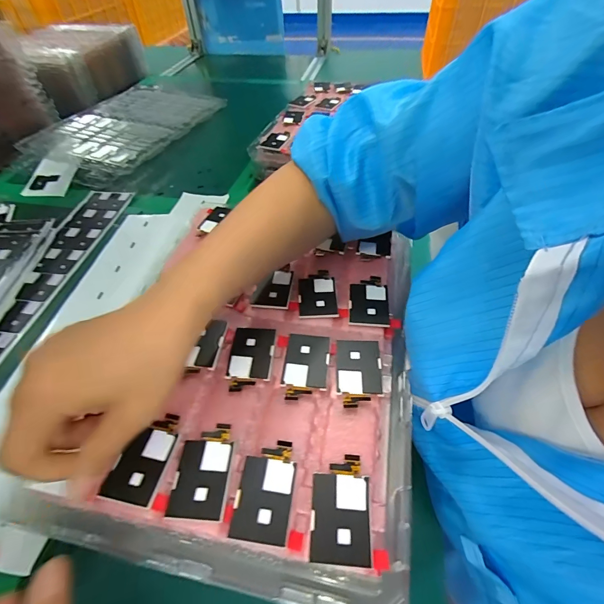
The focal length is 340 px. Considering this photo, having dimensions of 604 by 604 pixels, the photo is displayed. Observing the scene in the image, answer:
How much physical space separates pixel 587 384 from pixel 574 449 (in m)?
0.05

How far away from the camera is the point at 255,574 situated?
196 millimetres

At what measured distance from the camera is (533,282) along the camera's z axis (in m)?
0.15

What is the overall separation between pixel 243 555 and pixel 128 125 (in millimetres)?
737

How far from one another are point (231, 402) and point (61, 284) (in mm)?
321

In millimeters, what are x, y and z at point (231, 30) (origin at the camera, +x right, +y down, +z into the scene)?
(-225, -865, 1102)

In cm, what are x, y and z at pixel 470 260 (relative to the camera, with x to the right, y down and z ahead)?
(9.7, -2.4, 19.9)

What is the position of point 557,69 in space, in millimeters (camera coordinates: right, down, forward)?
(124, -113, 169)

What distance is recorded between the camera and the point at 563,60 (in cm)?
16.8

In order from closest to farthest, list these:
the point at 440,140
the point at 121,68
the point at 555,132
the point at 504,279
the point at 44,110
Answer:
1. the point at 555,132
2. the point at 504,279
3. the point at 440,140
4. the point at 44,110
5. the point at 121,68

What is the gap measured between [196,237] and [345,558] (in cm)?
32.0

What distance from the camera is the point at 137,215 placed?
0.52 metres

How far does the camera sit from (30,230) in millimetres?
477

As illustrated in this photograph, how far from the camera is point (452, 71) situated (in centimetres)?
21.4

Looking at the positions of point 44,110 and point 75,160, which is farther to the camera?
point 44,110

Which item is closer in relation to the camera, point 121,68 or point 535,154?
point 535,154

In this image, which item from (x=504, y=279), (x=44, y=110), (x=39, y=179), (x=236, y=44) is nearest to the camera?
(x=504, y=279)

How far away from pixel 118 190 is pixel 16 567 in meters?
0.51

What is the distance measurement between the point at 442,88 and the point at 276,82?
819 millimetres

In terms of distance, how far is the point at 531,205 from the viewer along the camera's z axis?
16.5 centimetres

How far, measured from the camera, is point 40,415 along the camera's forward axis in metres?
0.17

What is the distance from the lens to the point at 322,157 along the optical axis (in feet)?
0.89

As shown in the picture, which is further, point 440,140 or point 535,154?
point 440,140
